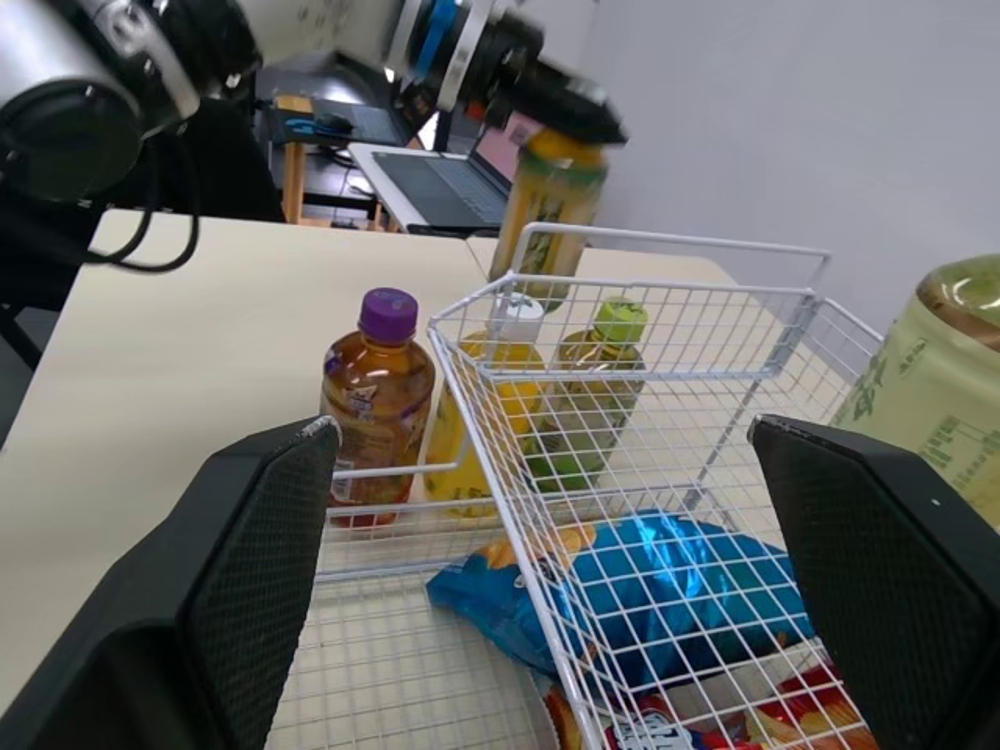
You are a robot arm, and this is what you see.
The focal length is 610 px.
Would the green cap at column 622, row 319 make it through a 1 centimetre-wide passage? True or false?
false
For the laptop at column 460, row 194 and the green cap at column 622, row 319, whose distance to the camera is larger?
the laptop
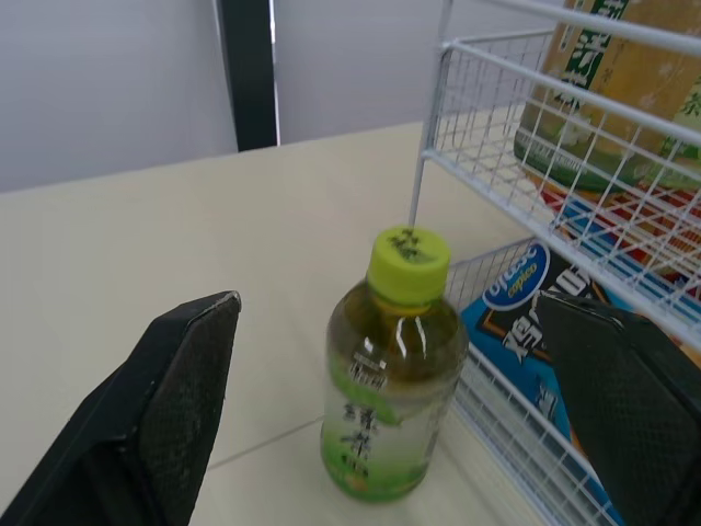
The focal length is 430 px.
Would the bottle at column 395, row 336 make it through a 8 centimetres-wide passage? True or false?
true
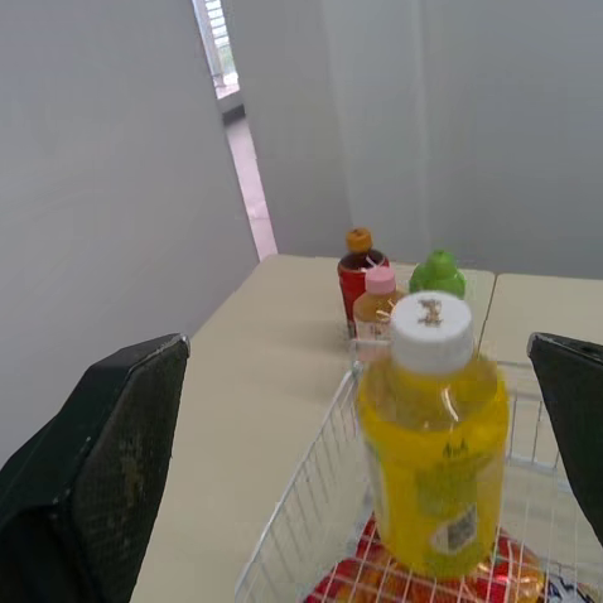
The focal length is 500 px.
Would the white cap at column 432, row 322 make it through a 1.6 centimetres-wide passage? True or false?
false
